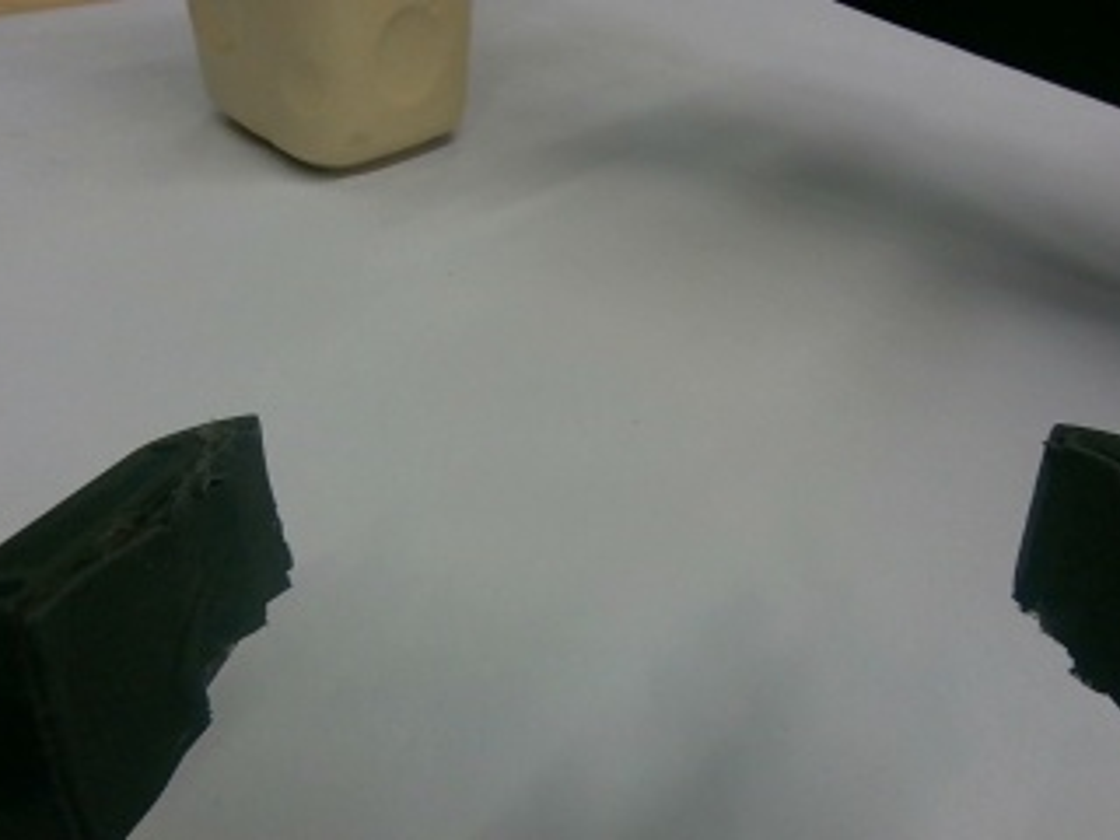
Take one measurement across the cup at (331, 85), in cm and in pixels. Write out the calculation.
Actual size ≈ 9.7 cm
Endpoints: (208, 85), (467, 85)
Size in the image = 467 - 208 = 259 px
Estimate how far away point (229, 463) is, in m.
0.08
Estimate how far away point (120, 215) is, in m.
0.25
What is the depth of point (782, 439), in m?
0.22
